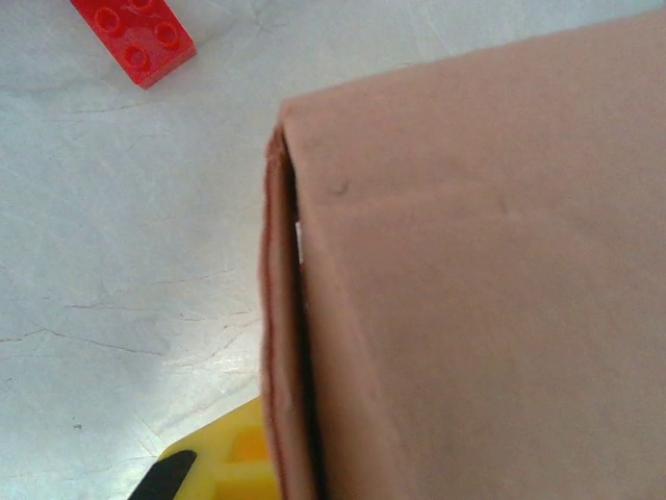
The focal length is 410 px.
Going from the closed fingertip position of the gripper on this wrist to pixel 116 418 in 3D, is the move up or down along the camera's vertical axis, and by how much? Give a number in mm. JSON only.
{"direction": "down", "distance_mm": 60}

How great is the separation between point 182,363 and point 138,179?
104 millimetres

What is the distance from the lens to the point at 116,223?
206mm

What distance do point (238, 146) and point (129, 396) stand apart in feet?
0.50

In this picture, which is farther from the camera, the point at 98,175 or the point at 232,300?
the point at 232,300

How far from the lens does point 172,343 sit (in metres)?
0.23

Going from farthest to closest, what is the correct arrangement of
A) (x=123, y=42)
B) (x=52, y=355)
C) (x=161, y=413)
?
1. (x=161, y=413)
2. (x=52, y=355)
3. (x=123, y=42)

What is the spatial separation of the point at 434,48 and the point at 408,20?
0.066ft

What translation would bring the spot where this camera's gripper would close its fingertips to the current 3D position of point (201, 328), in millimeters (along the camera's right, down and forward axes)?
(-71, 8, 136)

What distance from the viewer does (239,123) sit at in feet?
0.68

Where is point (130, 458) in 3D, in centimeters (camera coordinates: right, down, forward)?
(-11.6, 12.3, 23.9)

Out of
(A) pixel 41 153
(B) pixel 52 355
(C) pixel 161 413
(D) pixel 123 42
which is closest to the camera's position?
(D) pixel 123 42

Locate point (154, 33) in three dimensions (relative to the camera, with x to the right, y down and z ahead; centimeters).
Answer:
(-7.3, -9.2, 17.1)

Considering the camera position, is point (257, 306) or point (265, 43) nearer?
point (265, 43)

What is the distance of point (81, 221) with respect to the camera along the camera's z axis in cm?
20.2

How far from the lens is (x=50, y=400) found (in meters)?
0.22

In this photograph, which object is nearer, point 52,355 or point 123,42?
point 123,42

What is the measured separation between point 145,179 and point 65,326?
8.9 centimetres

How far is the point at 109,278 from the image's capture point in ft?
0.70

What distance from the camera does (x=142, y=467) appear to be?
24.2 cm

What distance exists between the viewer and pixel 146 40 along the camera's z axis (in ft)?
0.57

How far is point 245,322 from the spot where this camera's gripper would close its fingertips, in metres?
0.15

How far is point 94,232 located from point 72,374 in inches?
3.17

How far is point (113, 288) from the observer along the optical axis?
8.41 inches

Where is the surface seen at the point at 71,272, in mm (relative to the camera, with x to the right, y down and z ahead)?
(-131, 11, 207)

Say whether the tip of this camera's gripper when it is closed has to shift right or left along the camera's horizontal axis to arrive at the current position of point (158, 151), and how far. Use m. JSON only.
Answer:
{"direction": "left", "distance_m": 0.085}

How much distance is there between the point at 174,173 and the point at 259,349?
0.11 m
